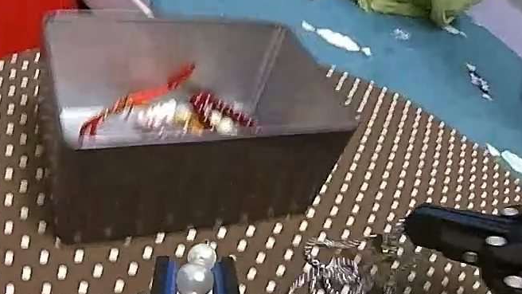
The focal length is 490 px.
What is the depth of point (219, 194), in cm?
22.7
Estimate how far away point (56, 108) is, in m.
0.194
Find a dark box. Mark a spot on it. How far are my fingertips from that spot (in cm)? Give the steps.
Where the fingertips would meet: pixel (191, 277), depth ≈ 13.1 cm
Dark box: pixel (119, 185), depth ≈ 19.9 cm
Forward = object depth − fingertip depth = 19.9 − 13.1 = 6.8 cm
Right of the fingertips ≈ -3.0 cm
Down from the fingertips ≈ -2.0 cm
Distance = √(forward² + right² + down²) = √(6.8² + (-3.0)² + (-2.0)²) = 7.7 cm
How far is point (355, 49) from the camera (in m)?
1.067
